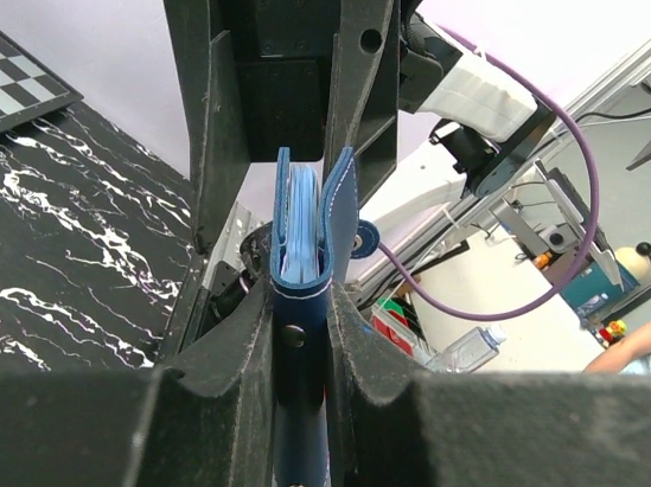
Input: So how far away from us is point 472,261 in this picture?
A. 123.5 inches
B. 82.1 inches
Output: B.
Input: Ranking point 345,363 and point 410,177 by distance from the camera, which comes out farther?
A. point 410,177
B. point 345,363
Output: A.
Input: Please tell me the depth of point 325,21 as seen from the camera.
A. 7.4 inches
B. 11.3 inches
C. 17.3 inches
Output: A.
Input: How far is point 90,152 from me, looking through this camera?
A. 23.4 inches
B. 12.9 inches
Output: A.
Input: Tell me the distance from the viewpoint to point 243,287.
A. 42.9 inches
B. 9.8 inches
C. 89.9 inches
D. 20.5 inches
Output: D.
Input: Tell me how far it is between point 325,21 and point 90,152.
A. 20.1 inches
B. 34.1 inches
Output: A.
